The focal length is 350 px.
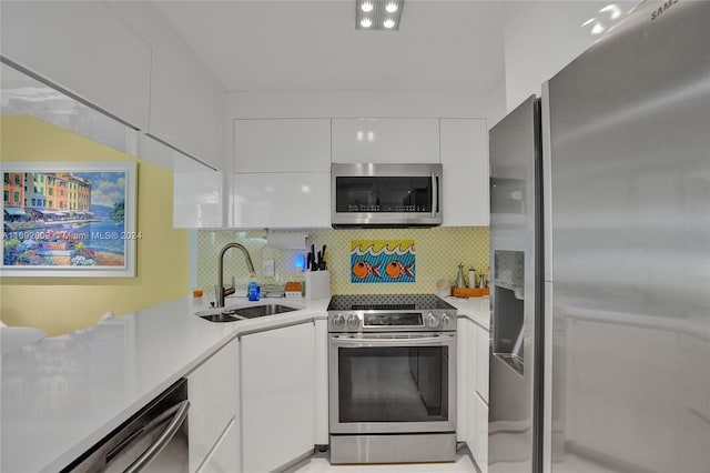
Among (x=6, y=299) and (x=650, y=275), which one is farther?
(x=6, y=299)

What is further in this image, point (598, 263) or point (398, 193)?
point (398, 193)

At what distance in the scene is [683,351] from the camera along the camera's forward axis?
0.55 metres

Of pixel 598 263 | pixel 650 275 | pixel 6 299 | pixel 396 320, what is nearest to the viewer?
pixel 650 275

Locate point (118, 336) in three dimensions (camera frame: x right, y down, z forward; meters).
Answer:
(-1.01, 0.43, 1.51)

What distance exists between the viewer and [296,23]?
68.8 inches

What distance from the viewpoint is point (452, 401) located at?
7.21ft

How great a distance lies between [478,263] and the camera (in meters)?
2.87

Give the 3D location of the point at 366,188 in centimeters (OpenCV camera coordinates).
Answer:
(8, -33, 245)

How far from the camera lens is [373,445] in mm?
2184

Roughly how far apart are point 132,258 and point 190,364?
1888 mm

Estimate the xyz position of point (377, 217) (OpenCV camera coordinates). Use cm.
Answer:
(16, -13, 244)

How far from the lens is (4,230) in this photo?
2361mm

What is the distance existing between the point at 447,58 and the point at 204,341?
1.99 meters

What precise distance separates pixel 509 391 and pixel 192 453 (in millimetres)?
1122

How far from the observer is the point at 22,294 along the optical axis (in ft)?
8.64

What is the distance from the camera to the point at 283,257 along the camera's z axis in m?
2.82

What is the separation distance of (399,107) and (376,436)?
2.19m

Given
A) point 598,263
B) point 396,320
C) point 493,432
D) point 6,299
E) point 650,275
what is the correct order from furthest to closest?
point 6,299 > point 396,320 > point 493,432 > point 598,263 > point 650,275

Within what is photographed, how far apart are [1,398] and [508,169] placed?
5.15 feet

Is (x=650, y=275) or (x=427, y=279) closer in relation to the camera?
(x=650, y=275)

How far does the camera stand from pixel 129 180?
2.70 meters

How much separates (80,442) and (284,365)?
135cm
